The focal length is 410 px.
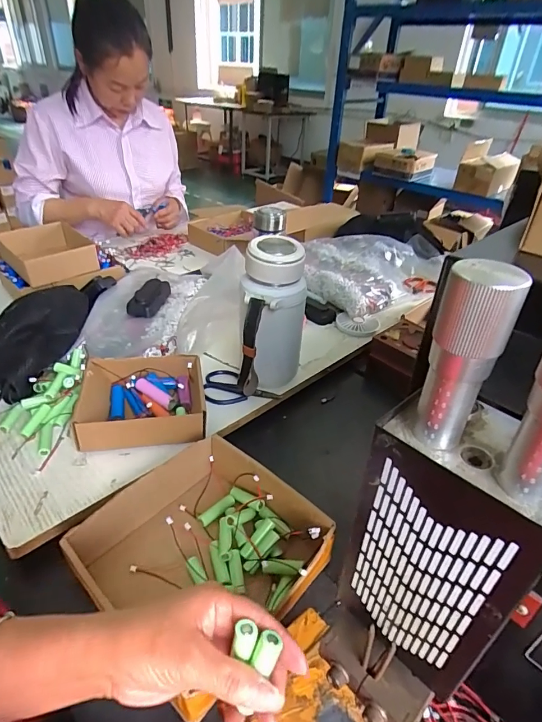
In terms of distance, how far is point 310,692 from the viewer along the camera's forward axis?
0.287m

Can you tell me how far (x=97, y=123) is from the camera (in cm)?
111.5

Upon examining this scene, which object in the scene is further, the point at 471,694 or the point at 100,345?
the point at 100,345

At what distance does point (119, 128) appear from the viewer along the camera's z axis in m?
1.170

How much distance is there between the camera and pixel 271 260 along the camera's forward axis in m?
0.557

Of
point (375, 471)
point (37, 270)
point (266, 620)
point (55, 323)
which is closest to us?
point (375, 471)

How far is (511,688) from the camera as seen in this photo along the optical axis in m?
0.350

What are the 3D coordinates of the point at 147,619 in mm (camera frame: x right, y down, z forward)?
(-77, 161, 258)

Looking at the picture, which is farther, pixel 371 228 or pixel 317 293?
pixel 371 228

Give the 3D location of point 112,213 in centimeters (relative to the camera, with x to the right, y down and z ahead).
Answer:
(-44.4, -41.4, 115.9)

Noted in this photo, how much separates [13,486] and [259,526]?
294mm

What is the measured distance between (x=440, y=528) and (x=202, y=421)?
420mm

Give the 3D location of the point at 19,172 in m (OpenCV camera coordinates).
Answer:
(-0.691, -0.518, 1.137)

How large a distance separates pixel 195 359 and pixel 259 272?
170 mm

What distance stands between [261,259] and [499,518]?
47.3cm

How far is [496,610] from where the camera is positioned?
0.147 metres

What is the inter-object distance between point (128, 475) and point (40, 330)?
26.9 cm

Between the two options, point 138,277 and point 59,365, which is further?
point 138,277

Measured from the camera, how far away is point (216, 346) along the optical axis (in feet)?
2.431

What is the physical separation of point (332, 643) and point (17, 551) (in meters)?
0.365

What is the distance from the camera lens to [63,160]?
113.2cm

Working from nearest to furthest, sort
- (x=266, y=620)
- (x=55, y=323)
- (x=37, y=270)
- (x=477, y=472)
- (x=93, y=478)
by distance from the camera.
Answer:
(x=477, y=472) < (x=266, y=620) < (x=93, y=478) < (x=55, y=323) < (x=37, y=270)

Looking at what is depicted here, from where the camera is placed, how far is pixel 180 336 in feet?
2.154
